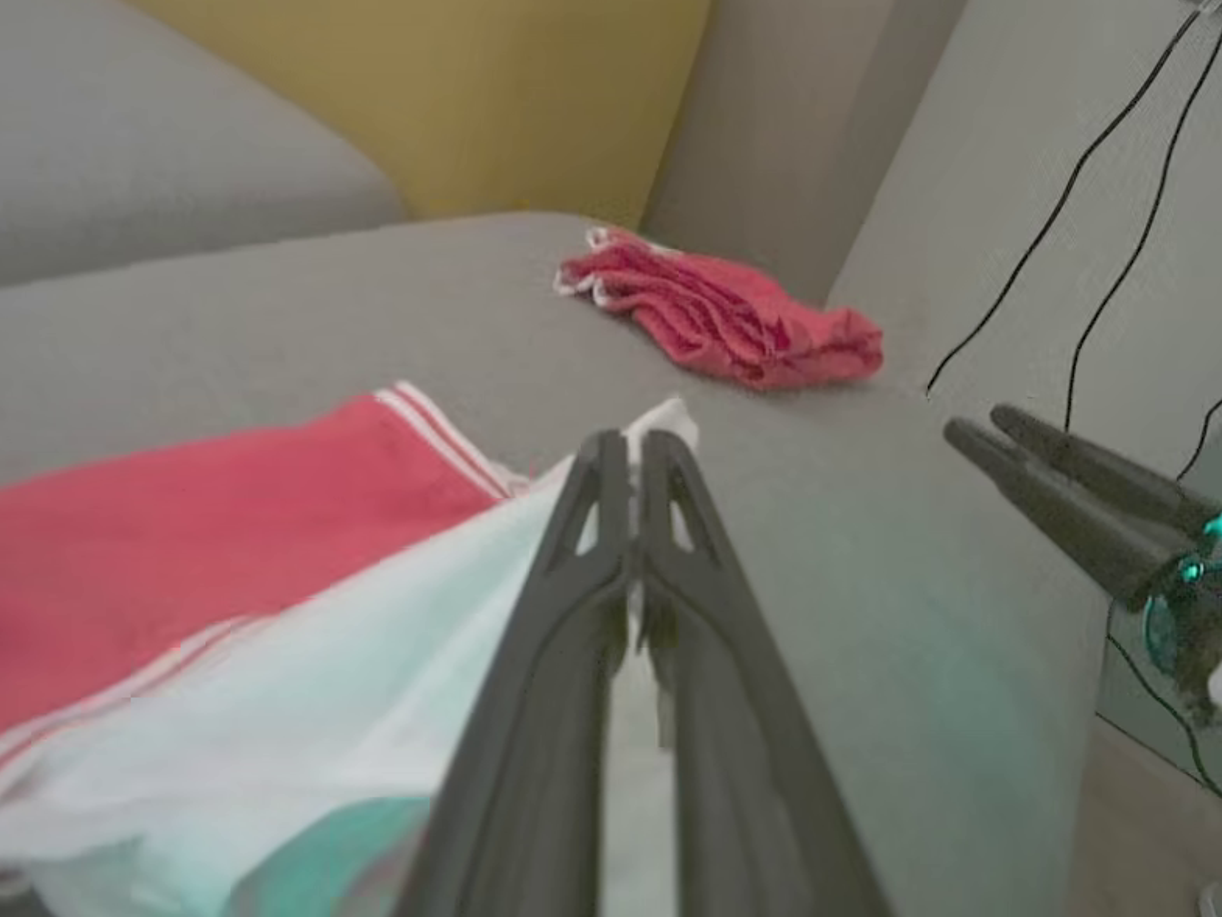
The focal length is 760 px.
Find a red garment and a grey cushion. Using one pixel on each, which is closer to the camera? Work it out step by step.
Red garment: pixel (735, 332), depth ≈ 43.2 cm
Grey cushion: pixel (30, 379), depth ≈ 27.8 cm
Depths: 27.8 < 43.2
Closer to the camera: grey cushion
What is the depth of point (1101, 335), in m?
0.961
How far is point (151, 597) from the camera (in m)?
0.194
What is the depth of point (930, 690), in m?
0.304
